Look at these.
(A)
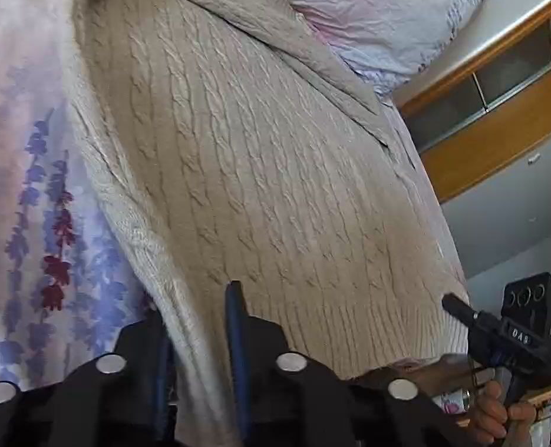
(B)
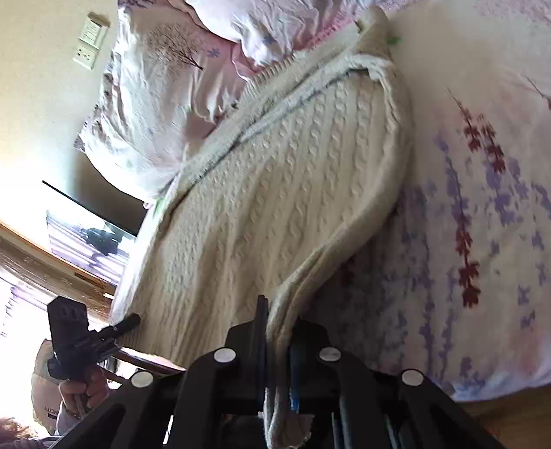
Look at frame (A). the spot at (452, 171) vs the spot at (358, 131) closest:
spot at (358, 131)
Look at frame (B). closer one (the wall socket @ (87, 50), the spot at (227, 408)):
spot at (227, 408)
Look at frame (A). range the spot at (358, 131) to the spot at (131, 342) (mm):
377
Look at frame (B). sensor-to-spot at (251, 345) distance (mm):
86
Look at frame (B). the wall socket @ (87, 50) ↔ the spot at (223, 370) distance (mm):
877
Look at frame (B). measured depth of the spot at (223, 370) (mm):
72
